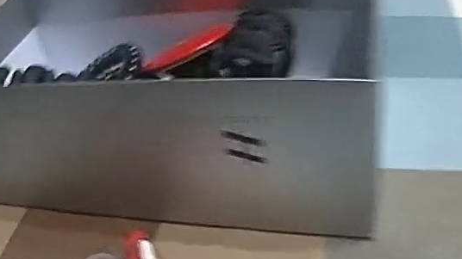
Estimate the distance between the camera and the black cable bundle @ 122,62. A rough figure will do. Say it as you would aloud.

Two hundred forty-five millimetres.

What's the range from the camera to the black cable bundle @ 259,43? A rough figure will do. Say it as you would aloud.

Two hundred one millimetres.

